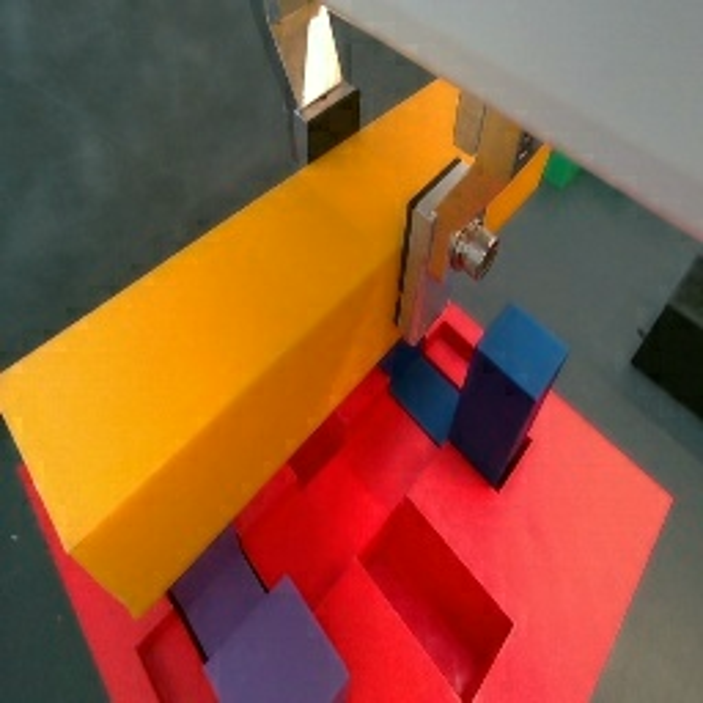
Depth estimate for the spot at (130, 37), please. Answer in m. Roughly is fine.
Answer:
Around 0.32 metres.
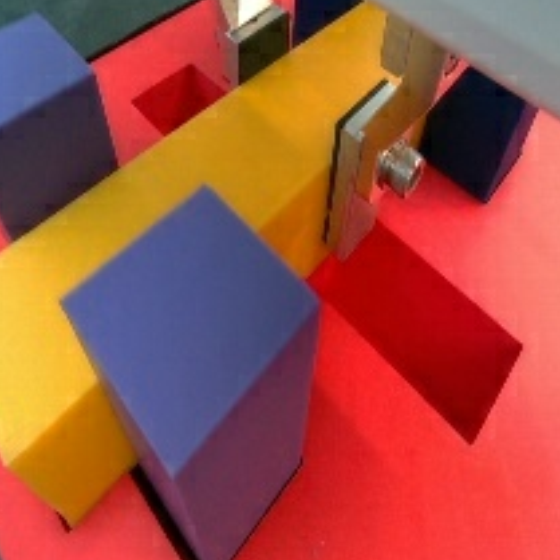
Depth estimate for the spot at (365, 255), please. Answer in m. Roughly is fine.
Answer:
Around 0.16 metres.
